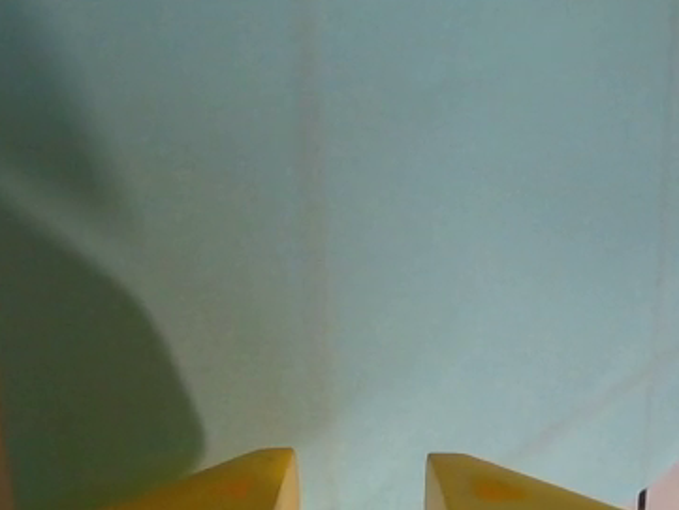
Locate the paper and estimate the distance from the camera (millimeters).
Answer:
(352, 100), 97 millimeters

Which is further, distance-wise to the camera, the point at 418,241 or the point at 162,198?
the point at 418,241

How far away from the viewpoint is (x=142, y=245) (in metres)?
0.081

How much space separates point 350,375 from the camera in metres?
0.107

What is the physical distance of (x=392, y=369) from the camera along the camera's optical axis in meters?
0.113

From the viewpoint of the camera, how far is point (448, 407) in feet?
0.406

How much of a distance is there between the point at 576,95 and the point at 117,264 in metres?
0.089

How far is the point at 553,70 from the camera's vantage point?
0.126 m

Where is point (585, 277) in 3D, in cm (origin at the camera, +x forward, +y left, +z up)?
(14.6, -4.8, -0.4)

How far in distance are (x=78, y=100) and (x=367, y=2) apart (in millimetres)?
41

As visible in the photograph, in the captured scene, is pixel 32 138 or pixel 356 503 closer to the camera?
pixel 32 138

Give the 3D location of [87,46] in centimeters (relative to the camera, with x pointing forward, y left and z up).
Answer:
(7.3, 2.5, 2.1)

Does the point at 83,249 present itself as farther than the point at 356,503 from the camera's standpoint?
No

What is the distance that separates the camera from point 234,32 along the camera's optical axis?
83 millimetres

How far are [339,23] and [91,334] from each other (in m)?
0.048

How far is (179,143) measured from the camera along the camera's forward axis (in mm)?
82

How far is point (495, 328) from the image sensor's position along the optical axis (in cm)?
12.9

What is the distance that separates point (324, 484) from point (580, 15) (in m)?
0.089
